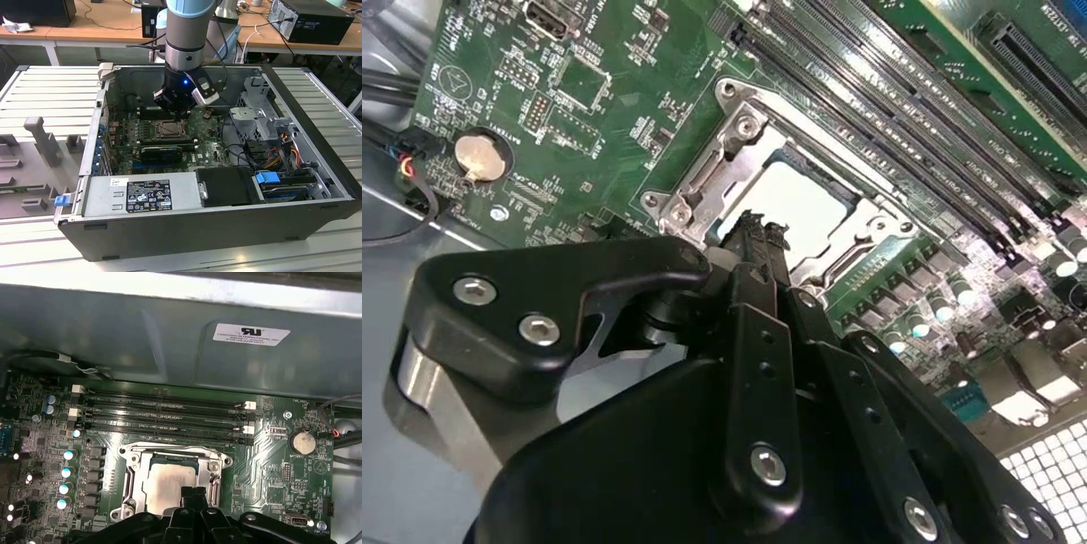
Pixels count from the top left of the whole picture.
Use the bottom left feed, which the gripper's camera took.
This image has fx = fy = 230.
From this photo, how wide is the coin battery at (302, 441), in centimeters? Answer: Around 2.3 centimeters across.
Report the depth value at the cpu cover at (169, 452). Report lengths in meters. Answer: Its depth is about 0.198 meters.
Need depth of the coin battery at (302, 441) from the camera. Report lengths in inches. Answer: 7.8 inches, roughly.
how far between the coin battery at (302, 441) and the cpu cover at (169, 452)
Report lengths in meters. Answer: Roughly 0.118 meters in a straight line.
